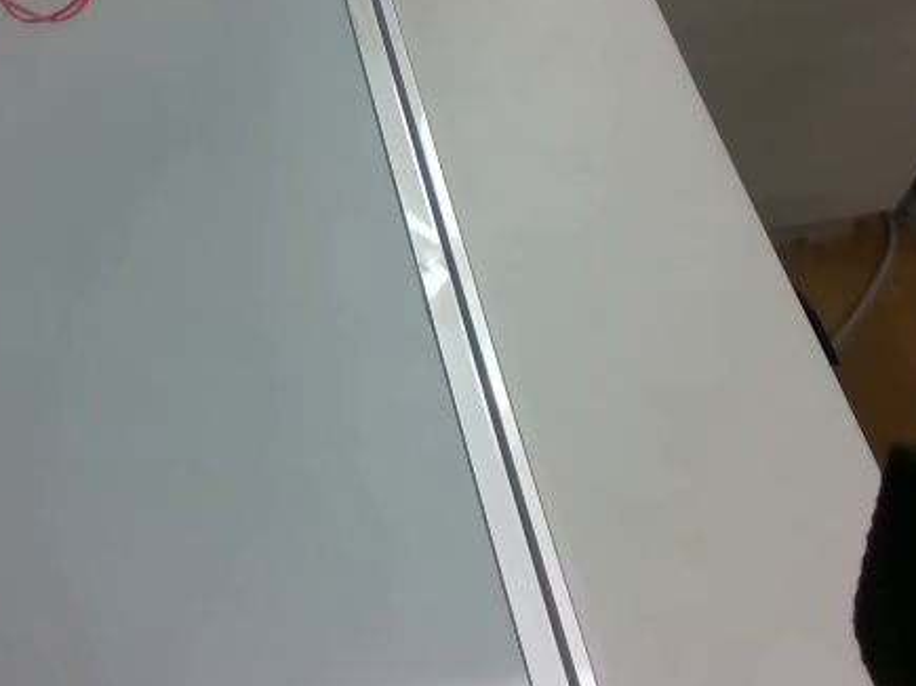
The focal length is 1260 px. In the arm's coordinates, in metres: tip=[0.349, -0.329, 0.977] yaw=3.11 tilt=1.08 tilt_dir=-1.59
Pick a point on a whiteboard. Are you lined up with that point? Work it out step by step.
Whiteboard: at (49, 386)
Spot straight below the gripper: below the image
Error right in the image ≈ -0.085 m
Error up in the image ≈ 0.171 m
Image right, in the arm's axes = (cos(yaw), sin(yaw)) = (cos(3.11), sin(3.11)) = (-1.000, 0.032)
Image up, in the arm's axes = (-sin(yaw), cos(yaw)) = (-0.032, -1.000)
Move = error right × image right + error up × image up = -0.085 × (-1.000, 0.032) + 0.171 × (-0.032, -1.000) = (0.080, -0.174) m
Goal = tip + move = (0.349, -0.329) + (0.080, -0.174) = (0.429, -0.503) m
Distance to move = √(0.080² + (-0.174)²) = 0.192 m
Lined up (within 0.02 m)? 0.192 ≥ 0.02, so no
